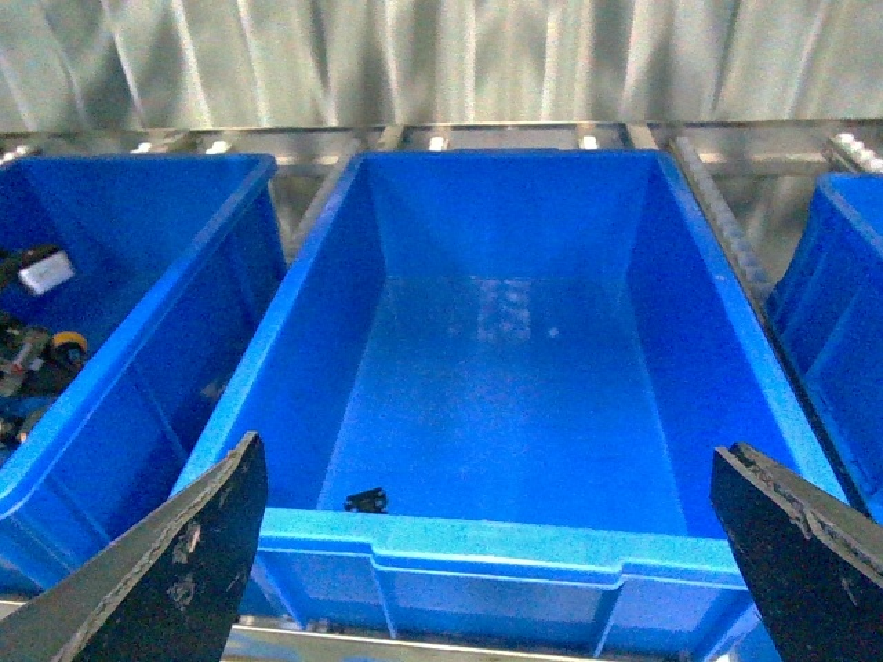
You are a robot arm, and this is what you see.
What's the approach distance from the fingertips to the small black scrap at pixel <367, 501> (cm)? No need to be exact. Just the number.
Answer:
27
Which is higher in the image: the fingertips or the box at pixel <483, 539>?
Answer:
the fingertips
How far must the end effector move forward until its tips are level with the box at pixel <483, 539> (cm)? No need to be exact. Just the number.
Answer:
11
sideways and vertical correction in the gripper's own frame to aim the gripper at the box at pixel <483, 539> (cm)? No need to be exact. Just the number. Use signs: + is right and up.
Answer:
1, -15
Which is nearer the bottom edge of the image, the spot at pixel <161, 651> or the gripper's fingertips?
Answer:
the spot at pixel <161, 651>
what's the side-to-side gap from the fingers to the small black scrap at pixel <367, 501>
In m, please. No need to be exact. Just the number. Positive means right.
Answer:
-0.07
